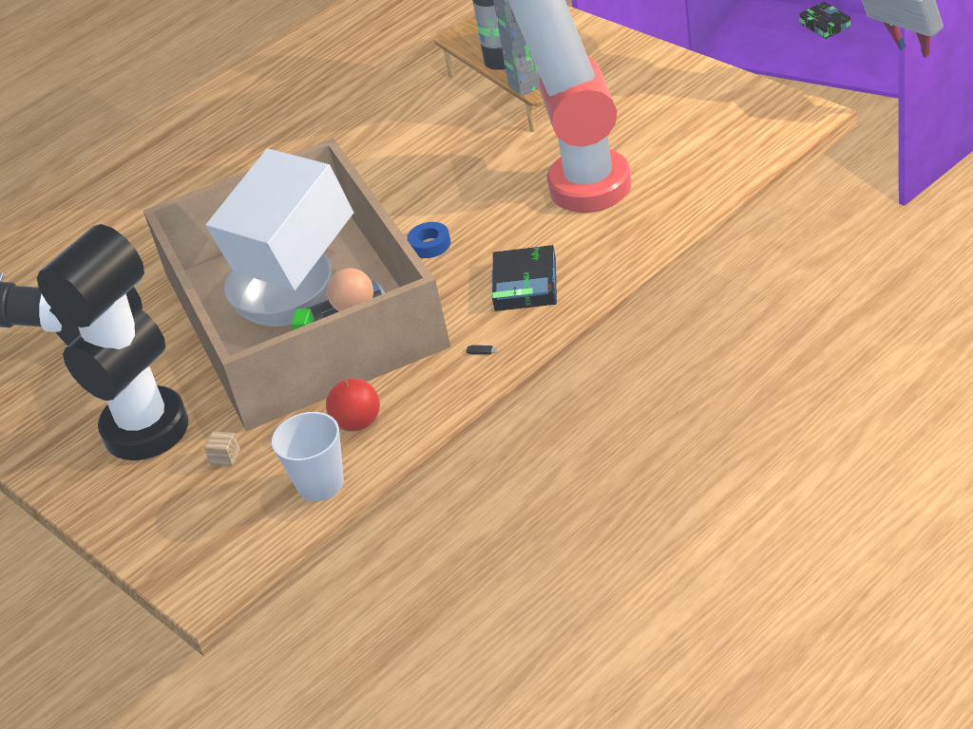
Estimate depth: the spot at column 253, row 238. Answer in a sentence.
In this image, the depth of the spot at column 253, row 238 is roughly 2.33 m.
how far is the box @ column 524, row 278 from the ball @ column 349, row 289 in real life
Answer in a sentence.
The straight-line distance between the ball @ column 349, row 289 and the box @ column 524, row 278 is 0.26 m.
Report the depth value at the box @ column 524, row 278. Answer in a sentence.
The camera is separated from the box @ column 524, row 278 by 2.43 m.
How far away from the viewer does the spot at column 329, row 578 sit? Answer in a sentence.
Along the camera's viewing axis, the spot at column 329, row 578 is 2.98 m out.
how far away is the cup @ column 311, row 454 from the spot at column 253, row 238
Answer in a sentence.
The estimated distance from the cup @ column 311, row 454 to the spot at column 253, row 238 is 0.31 m.
